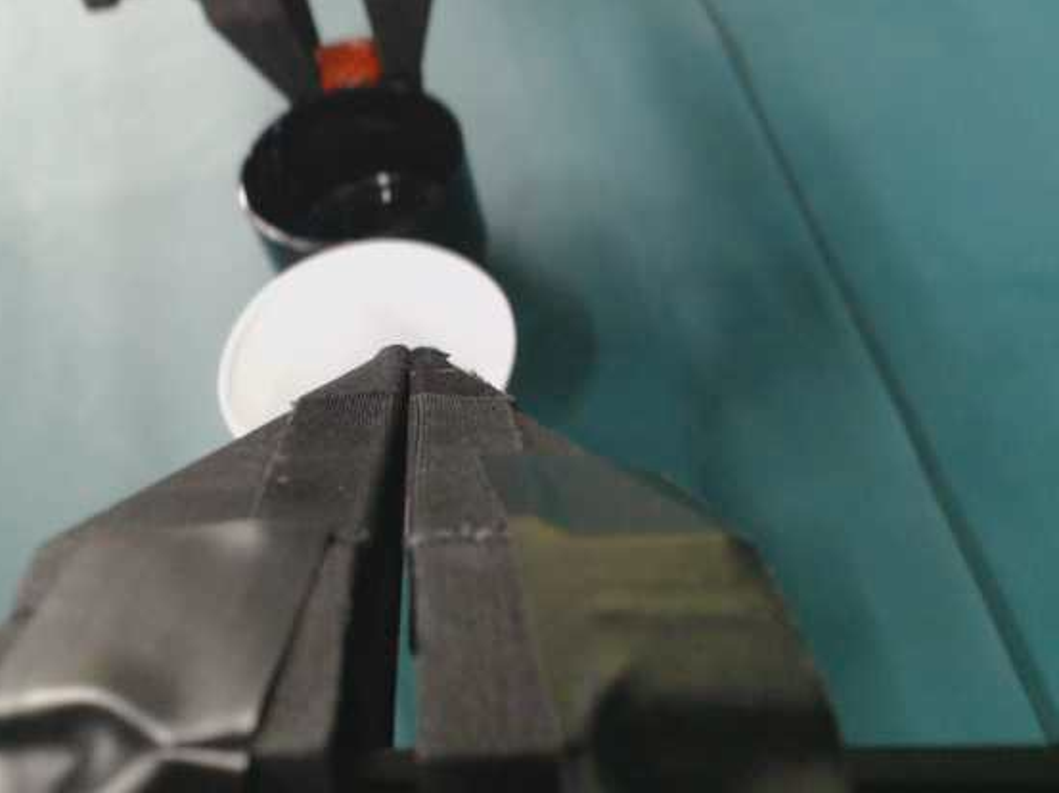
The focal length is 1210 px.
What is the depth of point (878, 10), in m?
0.46
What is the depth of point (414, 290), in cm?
34.7
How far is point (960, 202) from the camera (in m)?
0.41
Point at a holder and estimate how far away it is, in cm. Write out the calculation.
Position in the image: (360, 182)
Edge pixels: (244, 161), (468, 173)
Apparent size = √((468 - 244)² + (173 - 161)²) = 224 px
True size ≈ 7.3 cm
Distance = focal length · true size / apparent size = 1210 · 7.3 / 224 = 39.4 cm
